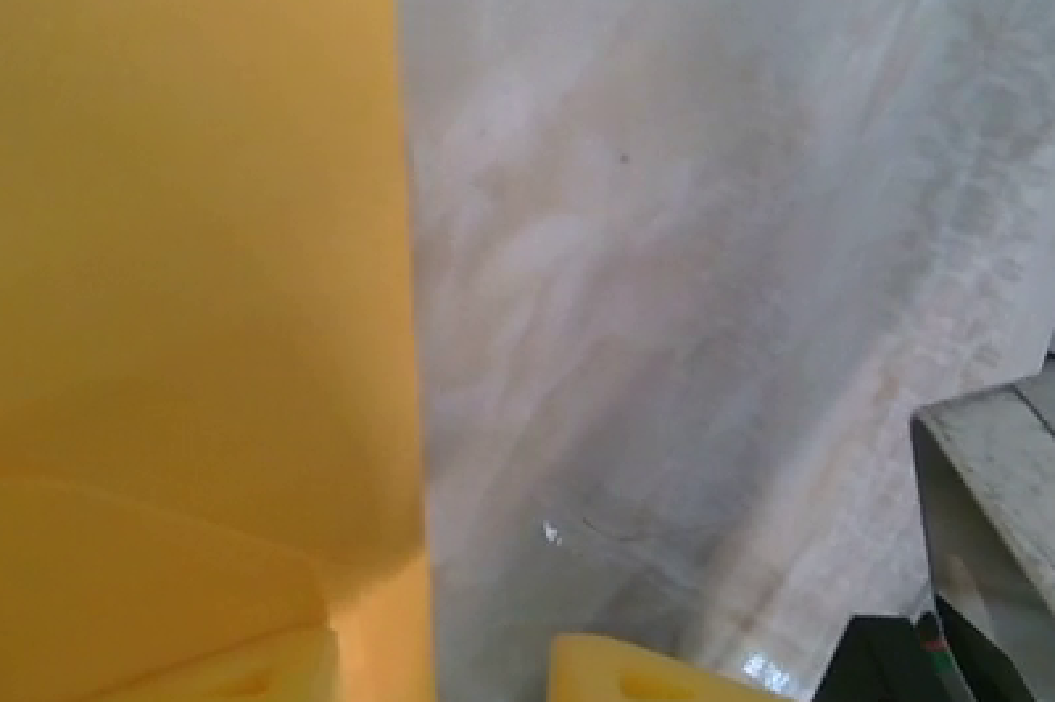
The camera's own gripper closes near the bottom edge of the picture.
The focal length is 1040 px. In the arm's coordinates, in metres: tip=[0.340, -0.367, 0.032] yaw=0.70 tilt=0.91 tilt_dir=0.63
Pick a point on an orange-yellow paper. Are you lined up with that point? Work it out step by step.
Orange-yellow paper: pixel (9, 149)
Where the gripper would land if lowered straight down: (349, 618)
Gap right in the picture ≈ -0.023 m
Gap up in the picture ≈ 0.055 m
Picture right, in the arm's axes = (cos(yaw), sin(yaw)) = (cos(0.70), sin(0.70)) = (0.765, 0.644)
Picture up, in the arm's axes = (-sin(yaw), cos(yaw)) = (-0.644, 0.765)
Move = gap right × picture right + gap up × picture up = -0.023 × (0.765, 0.644) + 0.055 × (-0.644, 0.765) = (-0.053, 0.027) m
New position = tip + move = (0.340, -0.367) + (-0.053, 0.027) = (0.287, -0.340) m
Distance to move = √((-0.053)² + 0.027²) = 0.059 m
Lined up (within 0.02 m)? 0.059 ≥ 0.02, so no
